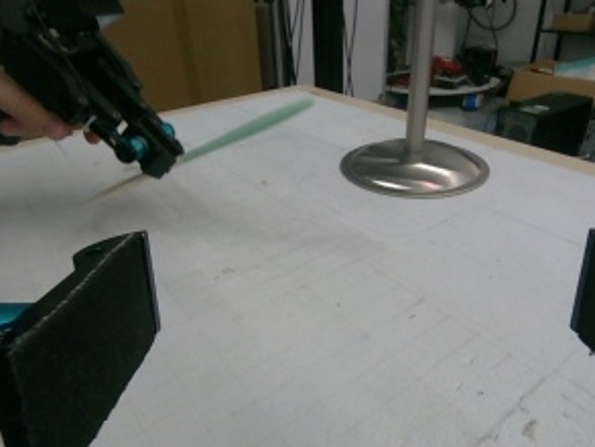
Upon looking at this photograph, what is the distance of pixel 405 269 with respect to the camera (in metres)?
0.294

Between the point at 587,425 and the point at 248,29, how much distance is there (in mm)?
1888

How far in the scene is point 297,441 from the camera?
0.188m

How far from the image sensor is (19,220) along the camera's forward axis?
15.45 inches

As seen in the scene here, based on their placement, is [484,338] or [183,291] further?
[183,291]

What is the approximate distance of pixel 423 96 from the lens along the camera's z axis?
1.337 feet

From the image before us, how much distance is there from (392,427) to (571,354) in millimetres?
106

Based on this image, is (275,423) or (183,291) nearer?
(275,423)

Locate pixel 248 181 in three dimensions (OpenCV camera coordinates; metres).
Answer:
(-0.047, -0.041, 0.436)

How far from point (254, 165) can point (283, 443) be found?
0.328 meters

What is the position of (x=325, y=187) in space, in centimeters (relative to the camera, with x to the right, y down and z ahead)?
(2.7, -3.3, 41.3)

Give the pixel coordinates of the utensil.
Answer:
(240,131)

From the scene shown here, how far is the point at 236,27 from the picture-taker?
178.8 cm

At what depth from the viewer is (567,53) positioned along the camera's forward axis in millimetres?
2966

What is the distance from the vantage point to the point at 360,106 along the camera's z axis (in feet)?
2.162

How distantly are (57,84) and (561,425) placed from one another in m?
0.333

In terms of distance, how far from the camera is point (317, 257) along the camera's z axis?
0.312m

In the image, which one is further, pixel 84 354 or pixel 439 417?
pixel 439 417
